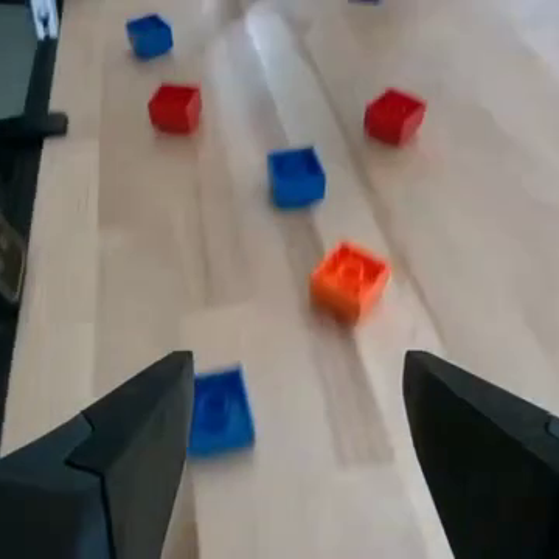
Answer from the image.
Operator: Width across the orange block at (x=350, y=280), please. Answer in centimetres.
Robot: That'd be about 3.9 cm.
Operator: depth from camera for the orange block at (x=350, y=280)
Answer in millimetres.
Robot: That's 268 mm.
